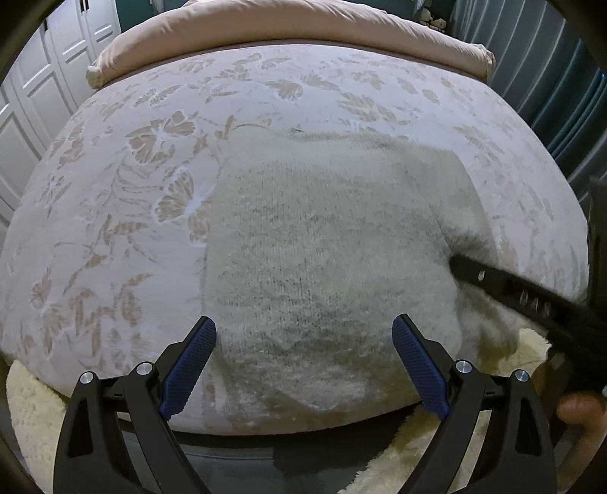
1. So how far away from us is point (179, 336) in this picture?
170 millimeters
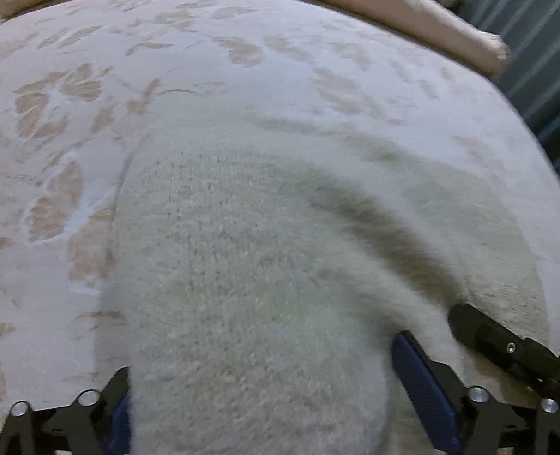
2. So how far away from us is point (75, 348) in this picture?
120 millimeters
